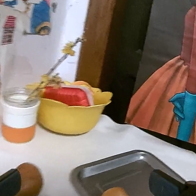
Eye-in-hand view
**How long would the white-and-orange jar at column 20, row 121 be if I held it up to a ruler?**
approximately 12 cm

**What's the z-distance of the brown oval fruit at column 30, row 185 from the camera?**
approximately 27 cm

